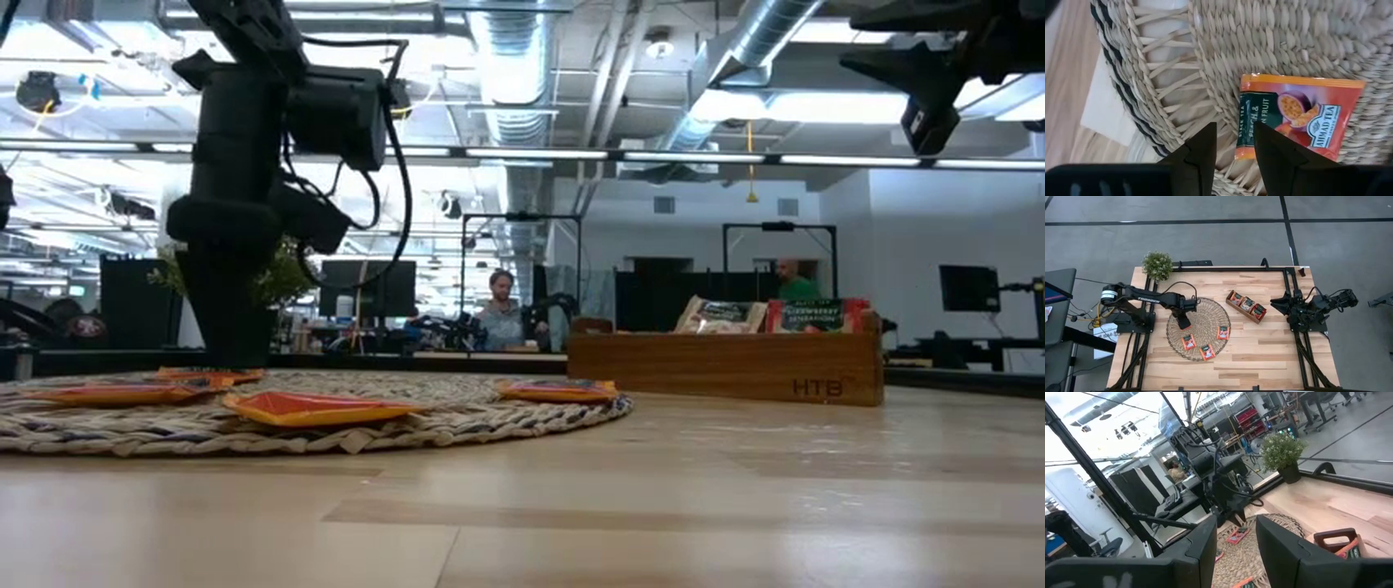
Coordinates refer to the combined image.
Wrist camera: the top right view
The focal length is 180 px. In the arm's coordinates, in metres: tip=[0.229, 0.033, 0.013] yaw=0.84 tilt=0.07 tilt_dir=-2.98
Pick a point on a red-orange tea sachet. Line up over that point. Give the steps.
Red-orange tea sachet: pixel (1300, 117)
Spot straight below the gripper: (1235, 122)
Error right in the image ≈ 0.042 m
Error up in the image ≈ 0.005 m
Image right, in the arm's axes = (cos(yaw), sin(yaw)) = (cos(0.84), sin(0.84)) = (0.667, 0.745)
Image up, in the arm's axes = (-sin(yaw), cos(yaw)) = (-0.745, 0.667)
Move = error right × image right + error up × image up = 0.042 × (0.667, 0.745) + 0.005 × (-0.745, 0.667) = (0.024, 0.035) m
Goal = tip + move = (0.229, 0.033) + (0.024, 0.035) = (0.253, 0.068) m
Distance to move = √(0.024² + 0.035²) = 0.042 m
Already lined up (within 0.02 m)? 0.042 ≥ 0.02, so no
